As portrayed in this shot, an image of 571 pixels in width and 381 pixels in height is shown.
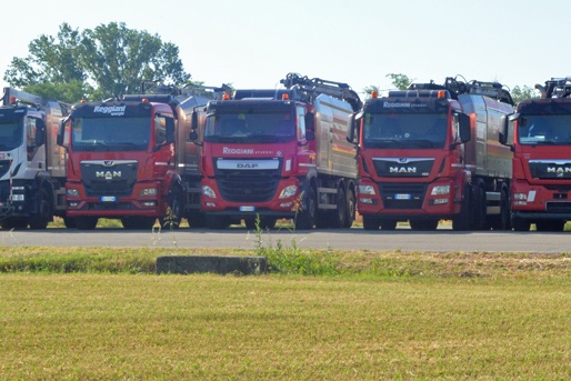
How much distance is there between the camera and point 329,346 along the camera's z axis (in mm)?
10368

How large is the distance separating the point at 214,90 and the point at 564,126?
33.4 ft

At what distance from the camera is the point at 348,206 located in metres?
37.5

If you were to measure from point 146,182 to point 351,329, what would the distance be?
2227cm

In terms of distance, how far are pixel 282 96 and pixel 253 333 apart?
22.3m

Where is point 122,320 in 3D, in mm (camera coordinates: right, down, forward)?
(-1388, 1107, 11916)

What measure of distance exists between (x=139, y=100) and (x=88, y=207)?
9.47ft

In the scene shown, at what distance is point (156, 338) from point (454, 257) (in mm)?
9381

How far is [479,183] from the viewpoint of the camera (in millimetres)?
35241

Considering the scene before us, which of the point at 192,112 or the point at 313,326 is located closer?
the point at 313,326

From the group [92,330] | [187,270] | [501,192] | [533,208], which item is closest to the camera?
[92,330]

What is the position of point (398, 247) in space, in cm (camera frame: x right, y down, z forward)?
(190, 95, 2348)

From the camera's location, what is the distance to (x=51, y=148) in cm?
3621

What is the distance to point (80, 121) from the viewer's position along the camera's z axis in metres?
33.9

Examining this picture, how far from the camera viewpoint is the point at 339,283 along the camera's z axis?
1652 cm

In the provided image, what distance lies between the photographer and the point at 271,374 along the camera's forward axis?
8933 millimetres

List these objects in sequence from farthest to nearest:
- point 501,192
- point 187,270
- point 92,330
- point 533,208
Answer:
point 501,192, point 533,208, point 187,270, point 92,330

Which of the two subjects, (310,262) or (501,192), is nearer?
(310,262)

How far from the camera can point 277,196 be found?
32216mm

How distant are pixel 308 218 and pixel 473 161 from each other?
4533 mm

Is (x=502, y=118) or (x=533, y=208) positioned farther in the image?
(x=502, y=118)

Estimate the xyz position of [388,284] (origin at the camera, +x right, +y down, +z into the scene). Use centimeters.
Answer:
(121, 111, 1644)

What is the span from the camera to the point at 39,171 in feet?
115
